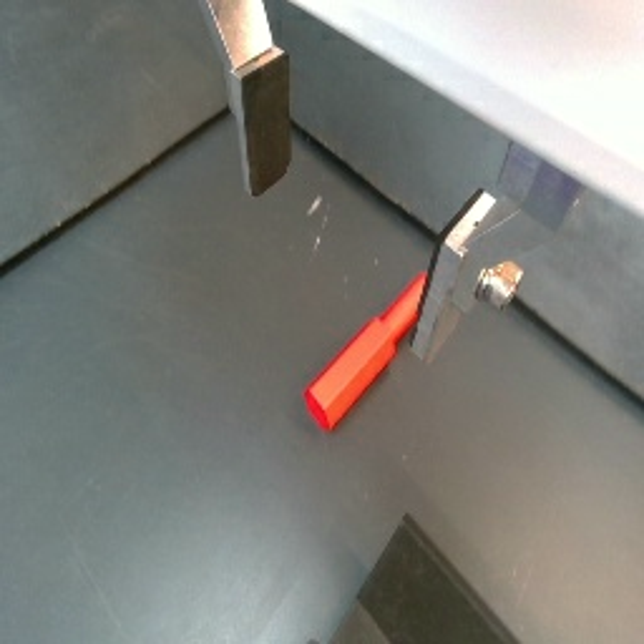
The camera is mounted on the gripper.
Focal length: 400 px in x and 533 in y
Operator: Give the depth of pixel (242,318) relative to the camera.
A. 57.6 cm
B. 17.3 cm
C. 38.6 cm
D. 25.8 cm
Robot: D
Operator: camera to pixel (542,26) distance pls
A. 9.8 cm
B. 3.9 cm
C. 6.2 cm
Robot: C
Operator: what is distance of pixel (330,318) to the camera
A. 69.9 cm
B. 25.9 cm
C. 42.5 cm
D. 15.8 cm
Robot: B
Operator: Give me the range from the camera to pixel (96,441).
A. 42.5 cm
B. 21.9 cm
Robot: B
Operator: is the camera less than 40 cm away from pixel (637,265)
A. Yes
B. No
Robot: A
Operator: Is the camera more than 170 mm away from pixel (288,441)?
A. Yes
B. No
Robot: A
